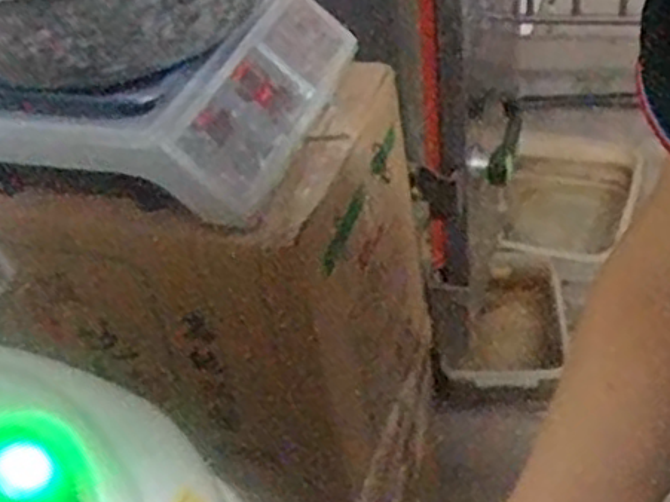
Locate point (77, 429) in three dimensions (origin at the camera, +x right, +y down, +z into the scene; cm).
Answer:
(-13.5, 9.4, 49.7)

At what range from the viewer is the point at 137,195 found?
0.739 m

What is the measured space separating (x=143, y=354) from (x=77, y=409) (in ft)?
1.165

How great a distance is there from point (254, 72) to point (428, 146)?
352mm

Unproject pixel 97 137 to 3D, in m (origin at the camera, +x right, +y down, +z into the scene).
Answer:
(-0.184, -0.088, 0.719)

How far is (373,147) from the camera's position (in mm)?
873

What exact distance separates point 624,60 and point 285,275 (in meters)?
1.307

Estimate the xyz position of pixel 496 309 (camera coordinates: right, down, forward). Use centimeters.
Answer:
(25.6, 9.2, 147.8)

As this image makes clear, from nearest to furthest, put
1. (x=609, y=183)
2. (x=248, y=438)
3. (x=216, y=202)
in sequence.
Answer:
(x=216, y=202), (x=248, y=438), (x=609, y=183)

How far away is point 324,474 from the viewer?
3.313 feet

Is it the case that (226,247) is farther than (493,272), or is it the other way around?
(493,272)

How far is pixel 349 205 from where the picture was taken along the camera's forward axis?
84.1cm

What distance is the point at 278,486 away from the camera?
98.9 cm

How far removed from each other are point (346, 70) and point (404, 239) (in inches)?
7.68

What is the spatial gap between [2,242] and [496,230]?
99.2 centimetres

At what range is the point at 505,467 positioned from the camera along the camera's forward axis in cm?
136.1

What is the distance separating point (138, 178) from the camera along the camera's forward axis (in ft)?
2.404

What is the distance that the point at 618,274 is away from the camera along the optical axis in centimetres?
43.4

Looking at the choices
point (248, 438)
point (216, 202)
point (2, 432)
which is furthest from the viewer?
point (248, 438)

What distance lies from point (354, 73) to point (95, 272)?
0.306 meters

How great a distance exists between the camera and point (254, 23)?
812 mm

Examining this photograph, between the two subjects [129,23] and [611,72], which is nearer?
[129,23]

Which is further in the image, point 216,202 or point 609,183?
point 609,183
